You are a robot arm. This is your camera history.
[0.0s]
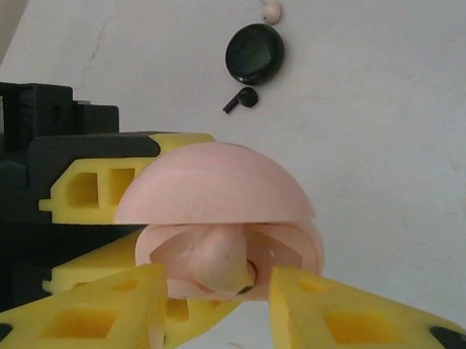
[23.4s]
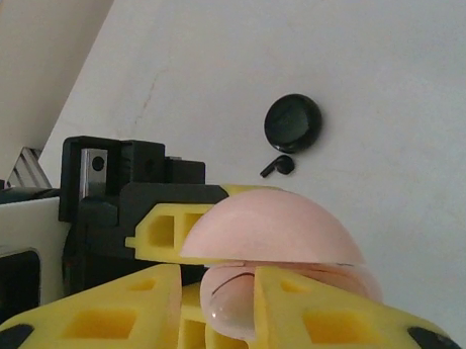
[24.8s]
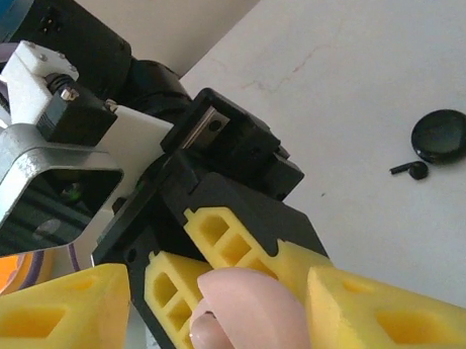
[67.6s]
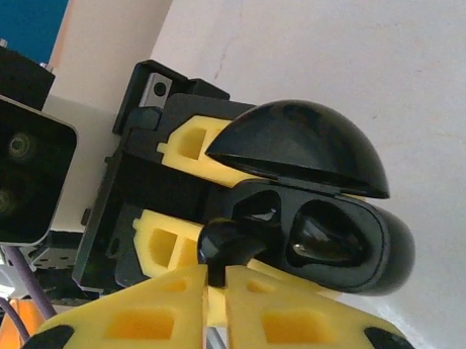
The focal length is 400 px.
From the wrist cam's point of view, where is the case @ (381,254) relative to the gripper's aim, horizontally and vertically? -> right by 3.3 centimeters, up by 1.6 centimeters
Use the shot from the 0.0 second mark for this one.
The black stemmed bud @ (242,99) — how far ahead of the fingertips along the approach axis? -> 23.2 centimeters
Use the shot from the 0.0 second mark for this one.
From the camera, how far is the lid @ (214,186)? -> 8.8 centimeters
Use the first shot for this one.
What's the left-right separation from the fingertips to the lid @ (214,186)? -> left by 0.1 centimeters
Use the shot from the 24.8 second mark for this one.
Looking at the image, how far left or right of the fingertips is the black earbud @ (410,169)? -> right by 16.9 centimeters
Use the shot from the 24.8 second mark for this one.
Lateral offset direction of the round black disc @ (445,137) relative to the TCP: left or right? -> right
